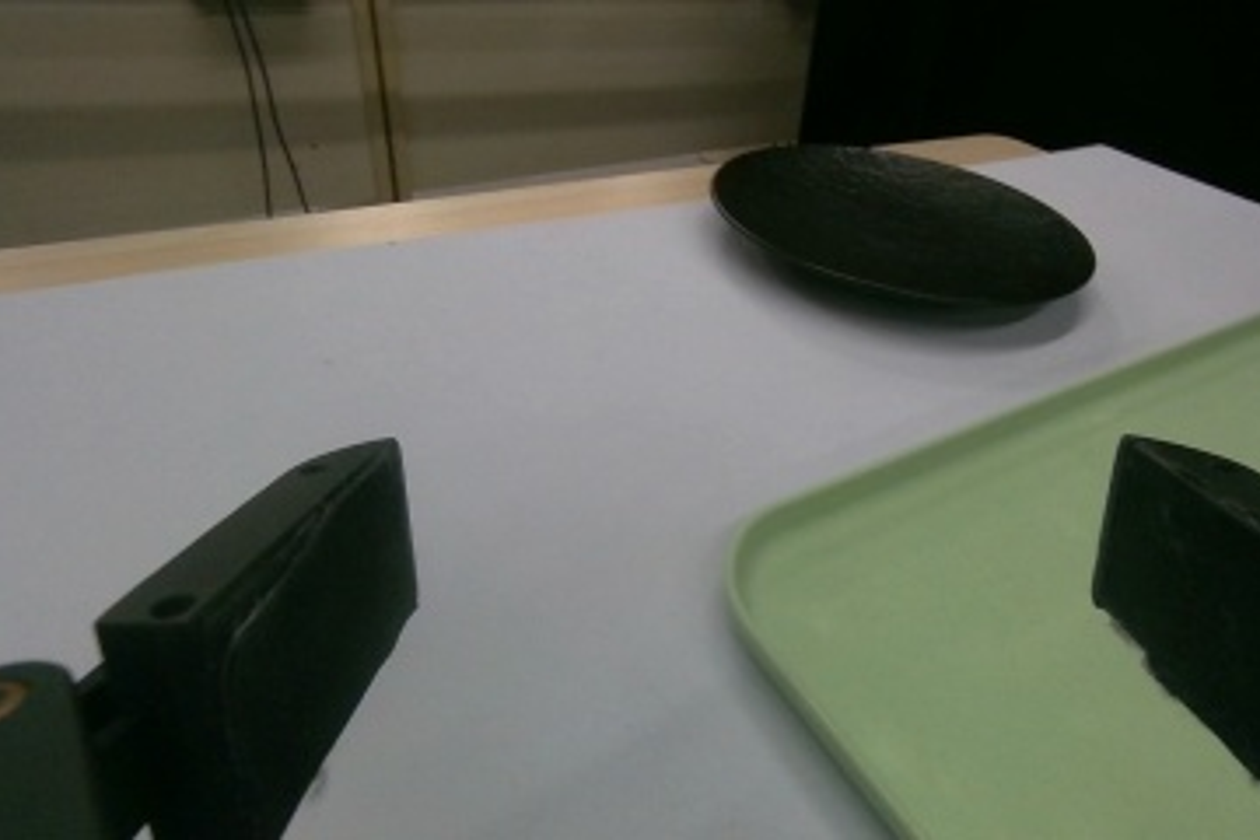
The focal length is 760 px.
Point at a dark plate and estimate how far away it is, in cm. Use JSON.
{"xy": [894, 222], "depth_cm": 44.3}
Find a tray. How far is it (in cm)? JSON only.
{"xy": [971, 687], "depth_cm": 20.1}
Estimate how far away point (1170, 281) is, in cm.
43.9
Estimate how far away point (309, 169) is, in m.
1.378
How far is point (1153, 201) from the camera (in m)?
0.555
